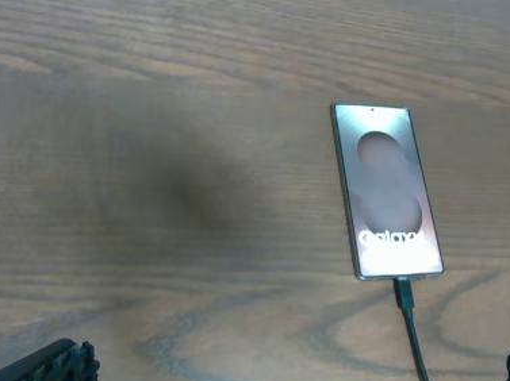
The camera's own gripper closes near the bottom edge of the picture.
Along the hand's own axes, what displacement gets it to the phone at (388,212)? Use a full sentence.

Measured from the fingertips in the gripper's frame, the phone at (388,212) lies 0.074 meters to the right, 0.092 meters down and 0.263 meters forward.

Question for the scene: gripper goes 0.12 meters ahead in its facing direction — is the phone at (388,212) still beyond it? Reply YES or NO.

YES

